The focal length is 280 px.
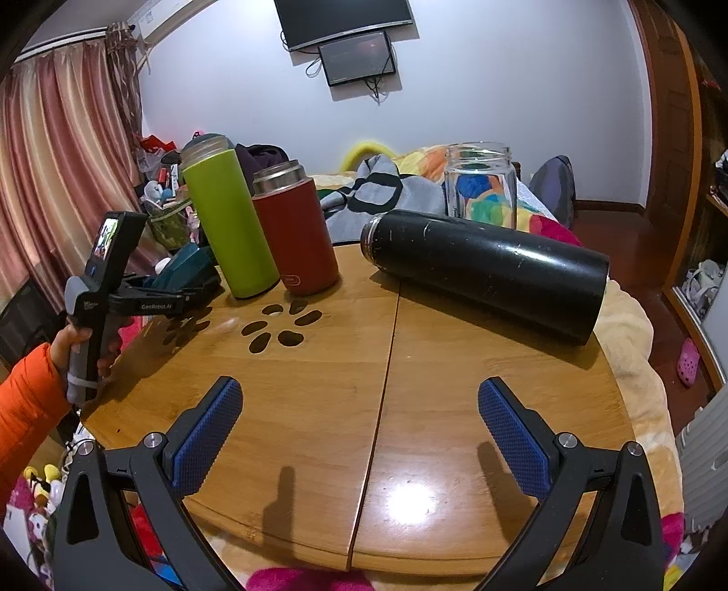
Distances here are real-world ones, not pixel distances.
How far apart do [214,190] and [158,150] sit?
2.127 m

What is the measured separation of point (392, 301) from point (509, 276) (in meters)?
0.108

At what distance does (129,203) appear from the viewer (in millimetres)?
1391

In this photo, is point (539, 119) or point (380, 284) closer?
point (380, 284)

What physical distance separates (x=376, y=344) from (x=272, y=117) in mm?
1872

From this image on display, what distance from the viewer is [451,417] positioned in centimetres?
14.4

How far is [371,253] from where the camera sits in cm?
25.0

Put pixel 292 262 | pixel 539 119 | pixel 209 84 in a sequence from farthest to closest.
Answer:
pixel 209 84 → pixel 539 119 → pixel 292 262

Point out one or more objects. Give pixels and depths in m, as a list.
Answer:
- cup (184,272): 0.299 m

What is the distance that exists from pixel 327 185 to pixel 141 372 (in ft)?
2.663

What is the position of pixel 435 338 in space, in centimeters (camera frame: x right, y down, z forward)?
(5.6, 2.6, 19.7)

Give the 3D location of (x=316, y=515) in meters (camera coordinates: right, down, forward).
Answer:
(-0.021, 0.108, 0.111)

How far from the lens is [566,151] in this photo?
1265 mm

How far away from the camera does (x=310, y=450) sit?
0.474 feet

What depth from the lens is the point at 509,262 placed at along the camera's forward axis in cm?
16.2

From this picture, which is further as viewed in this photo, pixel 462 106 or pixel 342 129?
pixel 342 129

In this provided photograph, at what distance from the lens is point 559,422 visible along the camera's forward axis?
11.9 cm

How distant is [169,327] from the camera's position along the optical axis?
0.305m
